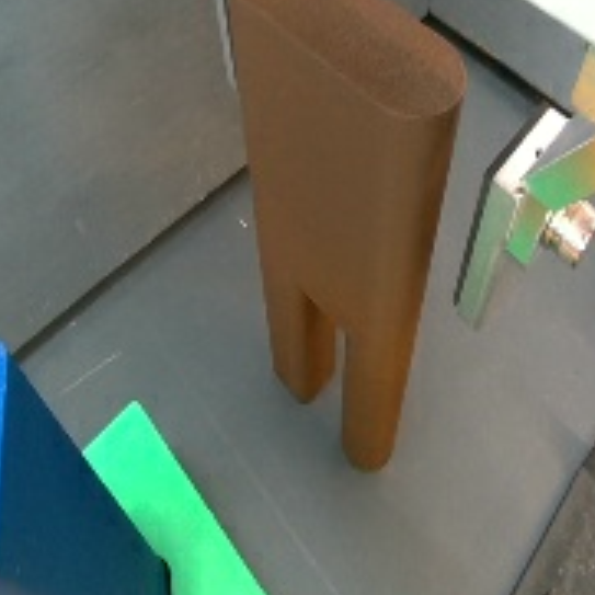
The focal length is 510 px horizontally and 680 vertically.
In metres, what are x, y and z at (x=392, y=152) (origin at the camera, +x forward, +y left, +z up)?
(0.108, -0.021, 0.023)

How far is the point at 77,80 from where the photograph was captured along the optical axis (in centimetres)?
25.3

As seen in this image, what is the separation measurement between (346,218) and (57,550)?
8.3cm

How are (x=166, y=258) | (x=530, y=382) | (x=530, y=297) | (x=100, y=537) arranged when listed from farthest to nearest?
(x=166, y=258)
(x=530, y=297)
(x=530, y=382)
(x=100, y=537)

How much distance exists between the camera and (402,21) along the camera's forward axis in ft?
0.373

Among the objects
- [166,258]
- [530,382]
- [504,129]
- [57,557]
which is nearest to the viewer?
[57,557]

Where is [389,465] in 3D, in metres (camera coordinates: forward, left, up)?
(0.226, -0.041, -0.055)

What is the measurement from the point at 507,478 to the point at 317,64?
170 mm

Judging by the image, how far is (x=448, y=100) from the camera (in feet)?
0.336

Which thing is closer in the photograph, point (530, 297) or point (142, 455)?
point (142, 455)

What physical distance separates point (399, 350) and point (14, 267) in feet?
0.612

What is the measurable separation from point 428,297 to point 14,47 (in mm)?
218

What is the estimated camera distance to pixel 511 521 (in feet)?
0.697

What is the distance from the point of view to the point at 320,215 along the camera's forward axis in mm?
142

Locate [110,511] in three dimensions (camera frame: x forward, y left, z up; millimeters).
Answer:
(121, 42, -36)

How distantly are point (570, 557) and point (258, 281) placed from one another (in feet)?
0.558

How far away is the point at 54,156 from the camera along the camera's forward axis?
25.1 centimetres

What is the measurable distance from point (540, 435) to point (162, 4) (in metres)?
0.247

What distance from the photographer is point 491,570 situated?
0.205m

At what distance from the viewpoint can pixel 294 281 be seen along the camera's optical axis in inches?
6.98

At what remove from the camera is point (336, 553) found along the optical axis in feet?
0.696

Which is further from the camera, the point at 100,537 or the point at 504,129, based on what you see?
the point at 504,129

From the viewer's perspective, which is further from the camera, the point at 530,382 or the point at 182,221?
the point at 182,221
